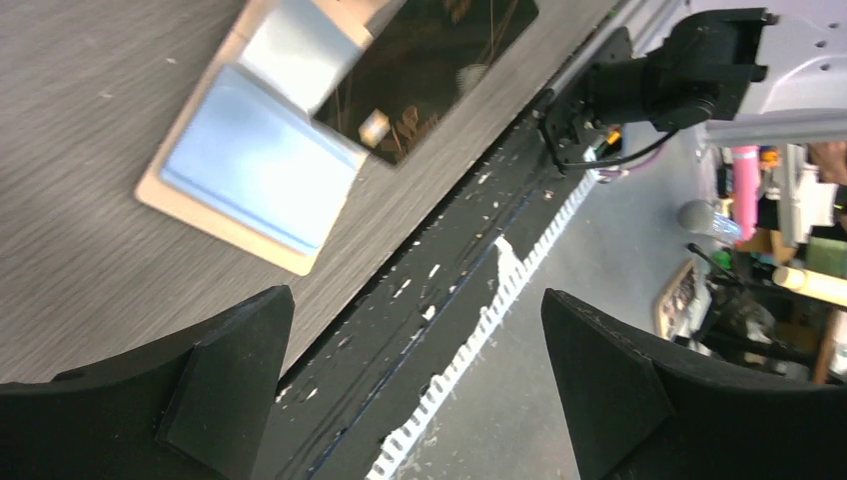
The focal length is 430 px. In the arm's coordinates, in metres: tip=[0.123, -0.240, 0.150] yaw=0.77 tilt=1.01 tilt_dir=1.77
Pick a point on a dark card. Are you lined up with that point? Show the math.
Dark card: at (445, 37)
Where the gripper would land, going straight down: (263, 258)
Gap right in the picture ≈ 0.018 m
Gap up in the picture ≈ 0.091 m
Picture right, in the arm's axes = (cos(yaw), sin(yaw)) = (cos(0.77), sin(0.77)) = (0.718, 0.696)
Picture up, in the arm's axes = (-sin(yaw), cos(yaw)) = (-0.696, 0.718)
Move = gap right * picture right + gap up * picture up = 0.018 * (0.718, 0.696) + 0.091 * (-0.696, 0.718) = (-0.050, 0.078) m
New position = tip + move = (0.123, -0.240) + (-0.050, 0.078) = (0.073, -0.162) m
Distance to move = sqrt((-0.050)^2 + 0.078^2) = 0.093 m
Lined up (within 0.02 m)? 0.093 >= 0.02, so no
